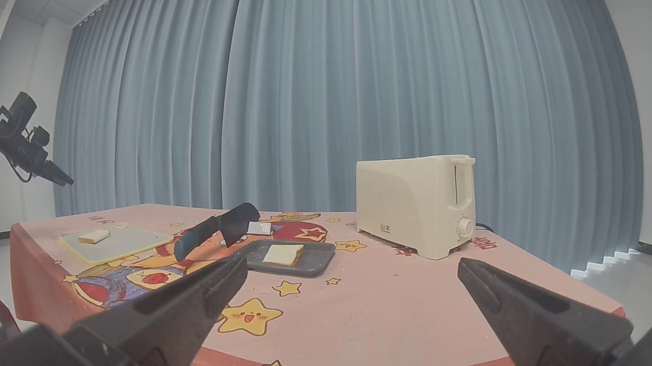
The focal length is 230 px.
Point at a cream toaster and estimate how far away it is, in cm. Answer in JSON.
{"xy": [419, 204], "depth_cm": 34.3}
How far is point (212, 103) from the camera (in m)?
1.246
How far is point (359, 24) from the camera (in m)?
1.248
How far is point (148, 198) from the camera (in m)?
1.308
